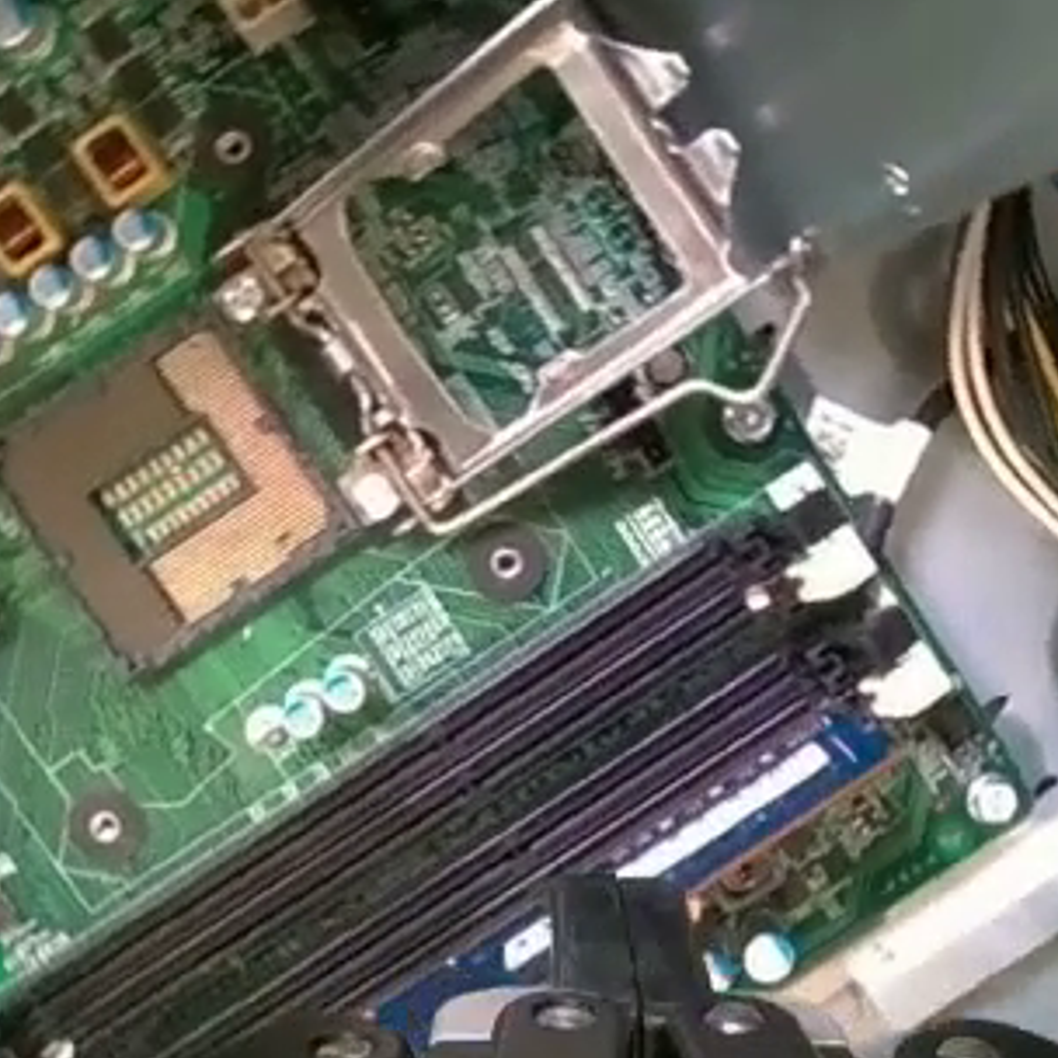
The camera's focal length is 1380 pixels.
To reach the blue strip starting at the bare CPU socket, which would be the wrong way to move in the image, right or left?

Left

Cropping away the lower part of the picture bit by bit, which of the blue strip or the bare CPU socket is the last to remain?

The bare CPU socket

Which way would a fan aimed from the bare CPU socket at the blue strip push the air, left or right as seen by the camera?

Right

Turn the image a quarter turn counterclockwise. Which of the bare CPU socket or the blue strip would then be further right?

The blue strip

